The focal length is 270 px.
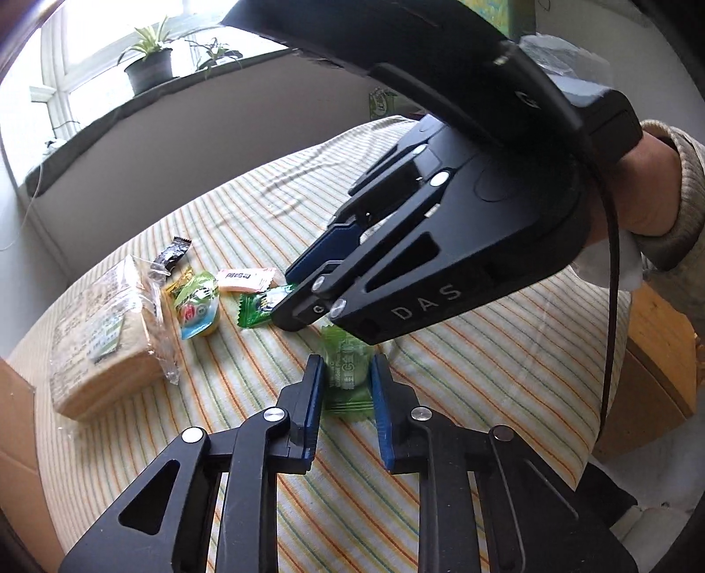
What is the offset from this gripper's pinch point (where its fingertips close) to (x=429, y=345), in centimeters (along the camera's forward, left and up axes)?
(0.4, -4.3, 0.8)

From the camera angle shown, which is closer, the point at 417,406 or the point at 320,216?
the point at 417,406

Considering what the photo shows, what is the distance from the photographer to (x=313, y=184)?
26.3cm

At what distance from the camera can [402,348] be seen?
0.439 ft

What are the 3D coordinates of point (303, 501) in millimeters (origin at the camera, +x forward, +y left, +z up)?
(88, 18, -87)

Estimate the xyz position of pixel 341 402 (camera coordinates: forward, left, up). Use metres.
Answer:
(0.112, 0.002, -0.047)

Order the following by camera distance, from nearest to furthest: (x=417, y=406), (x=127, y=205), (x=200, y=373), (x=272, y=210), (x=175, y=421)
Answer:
(x=417, y=406) < (x=175, y=421) < (x=200, y=373) < (x=272, y=210) < (x=127, y=205)

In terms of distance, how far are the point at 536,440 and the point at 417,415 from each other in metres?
0.078

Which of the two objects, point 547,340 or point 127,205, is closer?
point 547,340

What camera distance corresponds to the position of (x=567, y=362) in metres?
0.114

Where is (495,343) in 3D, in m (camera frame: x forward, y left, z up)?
(0.130, -0.080, -0.027)

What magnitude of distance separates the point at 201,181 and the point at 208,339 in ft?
2.040

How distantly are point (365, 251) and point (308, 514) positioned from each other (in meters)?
0.107

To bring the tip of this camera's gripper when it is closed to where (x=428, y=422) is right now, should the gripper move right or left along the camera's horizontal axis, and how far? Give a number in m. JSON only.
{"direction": "right", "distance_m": 0.024}

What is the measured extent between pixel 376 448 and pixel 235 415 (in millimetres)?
69

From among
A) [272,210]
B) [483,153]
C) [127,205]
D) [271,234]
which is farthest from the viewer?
[127,205]

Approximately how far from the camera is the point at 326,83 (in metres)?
0.636

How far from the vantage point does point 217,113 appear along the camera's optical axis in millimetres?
509

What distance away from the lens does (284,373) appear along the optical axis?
0.427 ft

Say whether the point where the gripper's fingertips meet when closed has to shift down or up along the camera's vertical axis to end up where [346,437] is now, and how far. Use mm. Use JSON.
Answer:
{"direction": "down", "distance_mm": 28}

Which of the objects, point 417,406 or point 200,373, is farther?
point 200,373

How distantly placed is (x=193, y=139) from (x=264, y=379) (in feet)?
2.175

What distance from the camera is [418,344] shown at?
0.443 feet

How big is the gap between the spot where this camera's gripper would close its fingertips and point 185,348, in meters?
0.100

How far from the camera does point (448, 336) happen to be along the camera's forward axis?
136 mm

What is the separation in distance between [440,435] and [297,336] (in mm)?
97

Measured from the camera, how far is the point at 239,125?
0.568 metres
